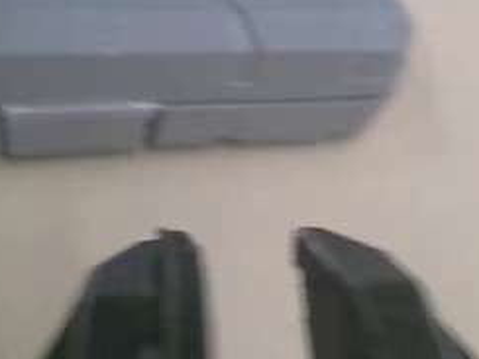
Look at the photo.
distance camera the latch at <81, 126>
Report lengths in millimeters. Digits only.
188

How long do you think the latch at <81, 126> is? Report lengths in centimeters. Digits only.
3.6

